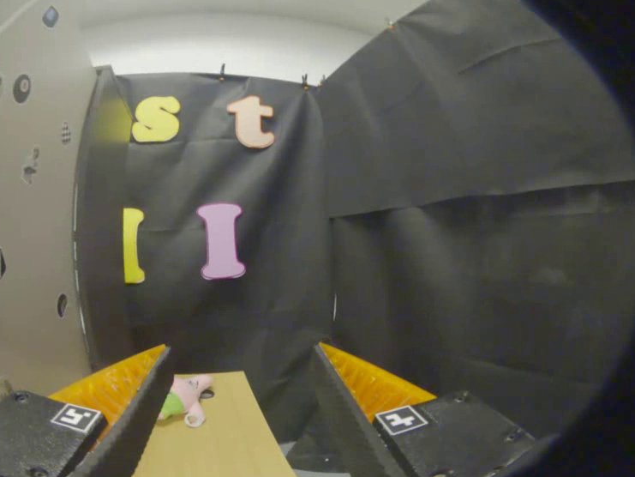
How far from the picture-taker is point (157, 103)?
2.830 ft

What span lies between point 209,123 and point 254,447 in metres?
1.233

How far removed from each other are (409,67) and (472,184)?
38.4 centimetres

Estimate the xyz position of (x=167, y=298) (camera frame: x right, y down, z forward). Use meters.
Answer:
(-0.540, 0.257, 0.885)

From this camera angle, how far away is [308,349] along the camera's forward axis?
1.076m

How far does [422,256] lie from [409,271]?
0.235 feet

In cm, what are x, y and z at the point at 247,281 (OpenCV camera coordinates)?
(-26.4, 19.1, 102.0)

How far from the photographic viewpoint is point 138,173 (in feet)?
2.754

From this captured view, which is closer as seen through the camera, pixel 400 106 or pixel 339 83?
pixel 400 106

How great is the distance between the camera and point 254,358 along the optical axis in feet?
3.378

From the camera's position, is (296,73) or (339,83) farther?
(296,73)

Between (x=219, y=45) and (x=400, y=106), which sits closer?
(x=400, y=106)

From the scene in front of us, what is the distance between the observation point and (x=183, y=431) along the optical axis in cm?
43.5

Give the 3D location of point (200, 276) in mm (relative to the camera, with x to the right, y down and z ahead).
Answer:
(-426, 164, 941)

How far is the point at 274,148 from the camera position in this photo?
104.8 cm

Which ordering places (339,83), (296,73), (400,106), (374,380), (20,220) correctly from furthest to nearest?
(296,73), (339,83), (400,106), (20,220), (374,380)

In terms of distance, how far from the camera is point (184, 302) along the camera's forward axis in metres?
0.914

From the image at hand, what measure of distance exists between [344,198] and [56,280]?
0.906 m

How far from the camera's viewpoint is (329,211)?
109.8cm

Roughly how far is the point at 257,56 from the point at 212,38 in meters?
0.326

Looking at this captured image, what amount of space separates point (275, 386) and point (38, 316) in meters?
1.055

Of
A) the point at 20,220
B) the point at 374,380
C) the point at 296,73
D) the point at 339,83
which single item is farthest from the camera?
the point at 296,73

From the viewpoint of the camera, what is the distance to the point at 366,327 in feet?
2.921
